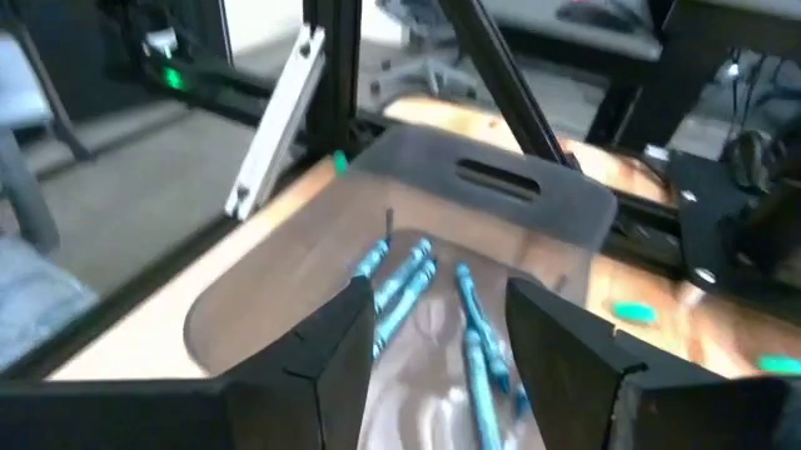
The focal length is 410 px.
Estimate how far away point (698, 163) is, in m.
0.39
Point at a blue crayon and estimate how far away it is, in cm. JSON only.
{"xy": [421, 250], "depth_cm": 27.7}
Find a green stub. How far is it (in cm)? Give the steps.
Location: (632, 311)
Edges: (612, 308), (656, 315)
Size in the image = √((656 − 612)² + (315 − 308)²) = 45 px
Physical size ≈ 2.7 cm
Depth = focal length × physical size / size in the image = 410 × 2.7 / 45 = 24.6 cm
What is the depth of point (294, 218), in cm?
18.1
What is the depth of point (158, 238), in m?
1.37
